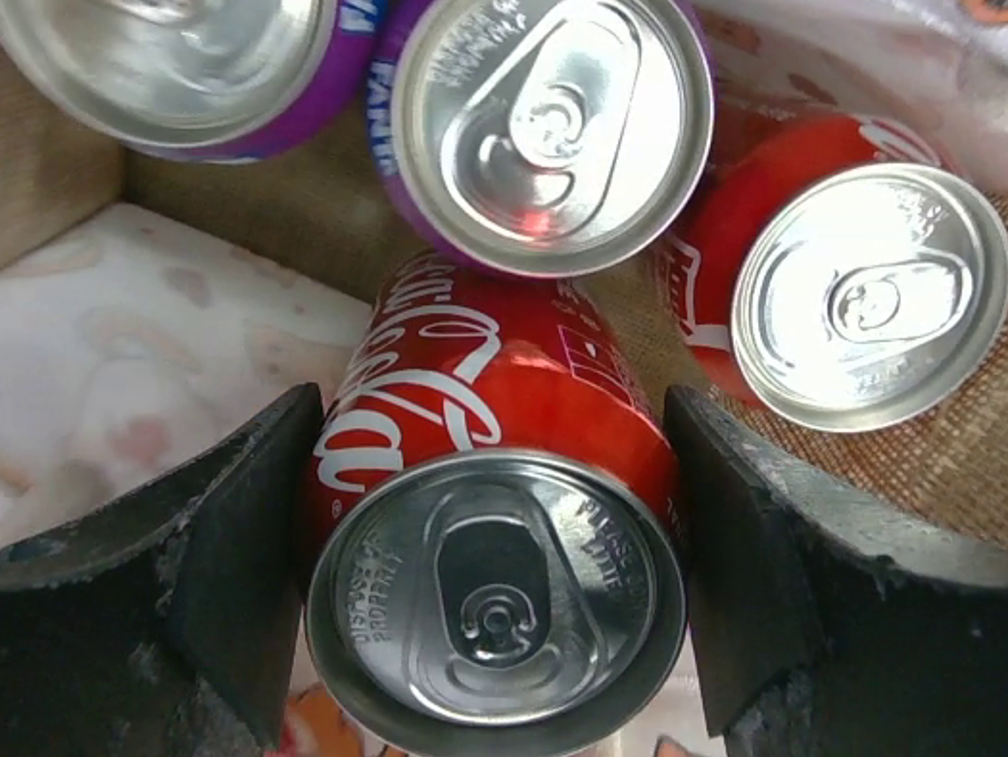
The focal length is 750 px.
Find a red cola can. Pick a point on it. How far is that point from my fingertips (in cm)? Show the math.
Where the fingertips would meet: pixel (495, 393), depth ≈ 14.9 cm
Red cola can: pixel (498, 610), depth ≈ 10.2 cm
Ahead = object depth - fingertip depth = 10.2 - 14.9 = -4.7 cm
Right of the fingertips ≈ 0.1 cm
Down from the fingertips ≈ 2.4 cm
Straight-line distance = √(ahead² + right² + down²) = √((-4.7)² + 0.1² + 2.4²) = 5.3 cm
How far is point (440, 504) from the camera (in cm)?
10.2
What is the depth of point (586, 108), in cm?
12.4
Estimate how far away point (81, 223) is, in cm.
19.7
